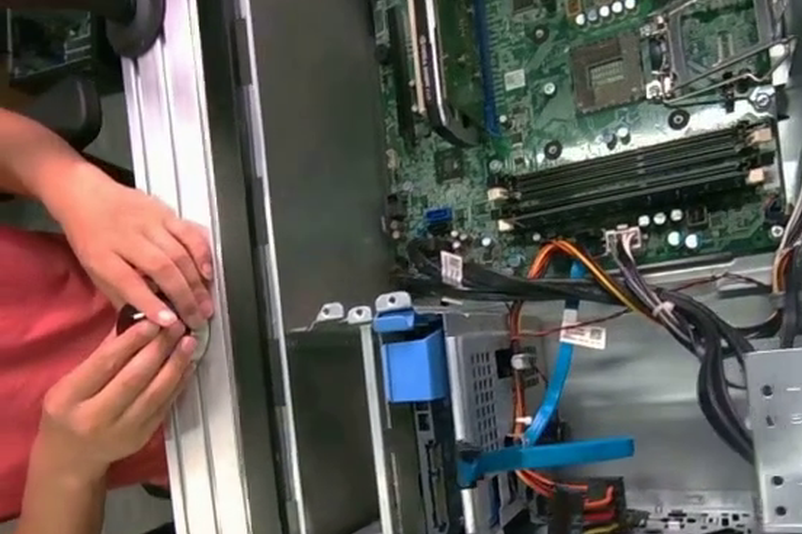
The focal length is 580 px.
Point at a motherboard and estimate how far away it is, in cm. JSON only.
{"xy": [555, 112], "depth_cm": 36.2}
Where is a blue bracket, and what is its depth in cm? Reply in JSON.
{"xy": [513, 459], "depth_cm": 20.5}
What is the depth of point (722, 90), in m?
0.316
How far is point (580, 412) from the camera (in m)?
0.381
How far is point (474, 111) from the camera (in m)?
0.353
